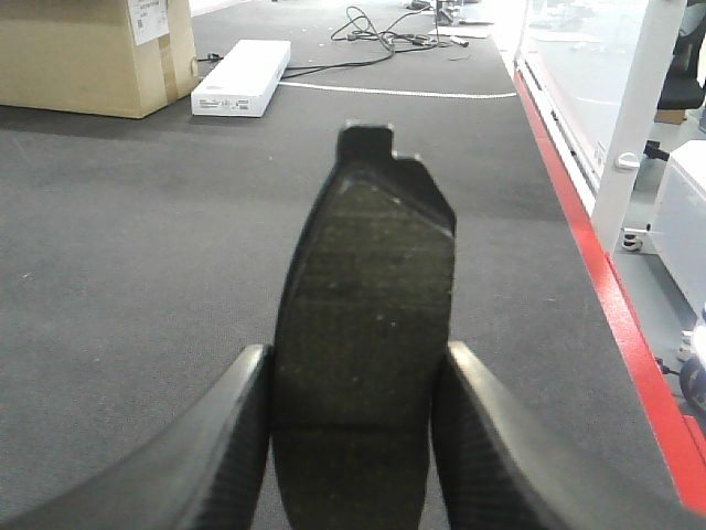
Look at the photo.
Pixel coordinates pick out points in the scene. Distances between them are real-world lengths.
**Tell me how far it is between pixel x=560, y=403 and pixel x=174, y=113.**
around 90.4 cm

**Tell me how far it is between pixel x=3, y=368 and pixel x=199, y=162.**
around 46.4 cm

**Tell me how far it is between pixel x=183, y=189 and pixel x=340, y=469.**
around 70.4 cm

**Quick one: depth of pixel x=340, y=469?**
around 11.7 cm

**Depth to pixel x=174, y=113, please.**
around 106.9 cm

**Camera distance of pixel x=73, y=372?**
around 45.2 cm

